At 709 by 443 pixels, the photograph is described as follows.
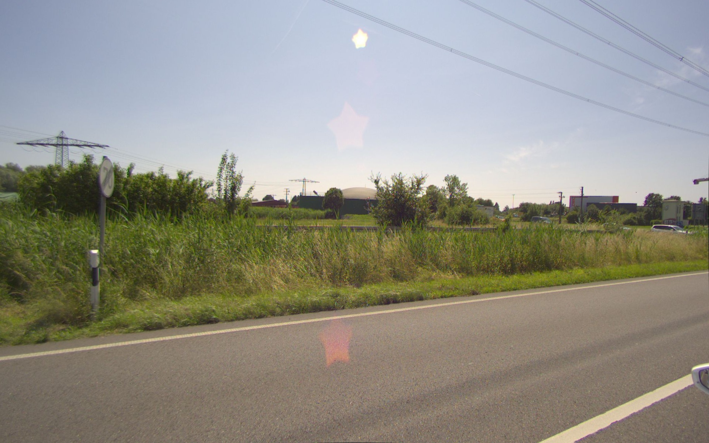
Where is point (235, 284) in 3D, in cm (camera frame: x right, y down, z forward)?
(-258, 123, 769)

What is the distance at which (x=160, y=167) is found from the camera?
13897 millimetres

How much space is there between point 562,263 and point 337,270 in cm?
952

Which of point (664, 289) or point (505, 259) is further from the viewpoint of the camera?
point (505, 259)

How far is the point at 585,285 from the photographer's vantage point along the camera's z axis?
9.42m

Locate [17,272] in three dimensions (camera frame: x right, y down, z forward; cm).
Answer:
(-626, 86, 671)

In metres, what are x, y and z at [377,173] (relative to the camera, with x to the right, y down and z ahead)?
(1.14, -2.76, 20.49)

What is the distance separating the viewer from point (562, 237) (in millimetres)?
15051

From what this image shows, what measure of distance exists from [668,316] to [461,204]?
61996mm

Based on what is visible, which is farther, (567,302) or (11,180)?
(11,180)

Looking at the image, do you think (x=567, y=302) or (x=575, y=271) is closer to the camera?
(x=567, y=302)

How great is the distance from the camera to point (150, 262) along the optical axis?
743 centimetres

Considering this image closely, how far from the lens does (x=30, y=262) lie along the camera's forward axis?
6.78 metres

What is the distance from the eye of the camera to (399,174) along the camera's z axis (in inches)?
802

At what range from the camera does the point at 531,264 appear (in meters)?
12.4

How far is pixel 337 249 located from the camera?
9.74m

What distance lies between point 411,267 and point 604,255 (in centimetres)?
1070

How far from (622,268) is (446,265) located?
6456 millimetres

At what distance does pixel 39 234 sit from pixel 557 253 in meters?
14.8

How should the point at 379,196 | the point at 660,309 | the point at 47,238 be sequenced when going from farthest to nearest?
the point at 379,196 → the point at 47,238 → the point at 660,309

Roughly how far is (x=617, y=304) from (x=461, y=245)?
4.81 metres

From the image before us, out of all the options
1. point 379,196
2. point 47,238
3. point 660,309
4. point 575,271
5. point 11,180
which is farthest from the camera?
point 379,196

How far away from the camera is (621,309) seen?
6770 mm
